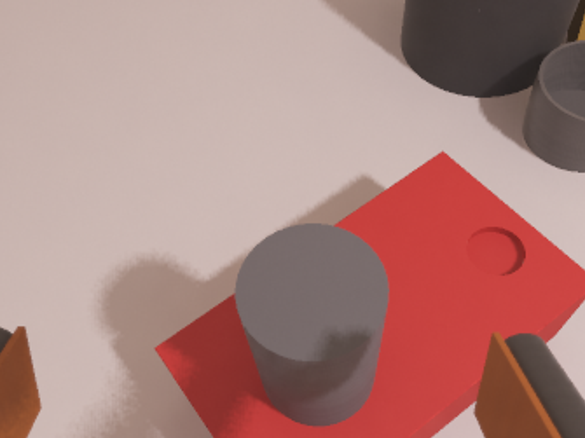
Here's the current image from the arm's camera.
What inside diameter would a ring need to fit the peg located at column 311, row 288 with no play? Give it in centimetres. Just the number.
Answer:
3.9
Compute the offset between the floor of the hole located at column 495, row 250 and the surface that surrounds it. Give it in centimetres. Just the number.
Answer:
0.4
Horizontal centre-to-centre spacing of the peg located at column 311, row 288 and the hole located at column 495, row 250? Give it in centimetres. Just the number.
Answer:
8.1
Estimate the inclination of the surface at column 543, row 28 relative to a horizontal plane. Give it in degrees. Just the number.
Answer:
90
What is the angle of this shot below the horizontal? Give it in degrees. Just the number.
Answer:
57
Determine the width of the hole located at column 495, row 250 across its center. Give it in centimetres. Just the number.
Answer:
2.1
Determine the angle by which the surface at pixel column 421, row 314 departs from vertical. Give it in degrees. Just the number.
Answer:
90
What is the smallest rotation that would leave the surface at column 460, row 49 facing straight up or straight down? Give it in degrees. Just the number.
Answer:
90
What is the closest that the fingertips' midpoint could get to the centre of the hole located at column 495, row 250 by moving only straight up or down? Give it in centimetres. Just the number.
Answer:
11.0
